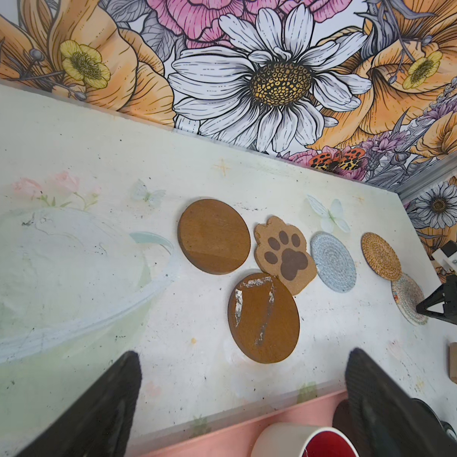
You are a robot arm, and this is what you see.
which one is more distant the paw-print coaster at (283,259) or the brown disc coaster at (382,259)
The brown disc coaster, I'd say.
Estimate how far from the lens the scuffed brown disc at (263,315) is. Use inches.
The scuffed brown disc at (263,315) sits about 13.7 in away.
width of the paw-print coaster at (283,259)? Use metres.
0.125 m
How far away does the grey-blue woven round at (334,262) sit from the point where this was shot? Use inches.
18.7 in.
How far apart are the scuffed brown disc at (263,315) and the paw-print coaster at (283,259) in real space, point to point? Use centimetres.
About 10.1 cm.
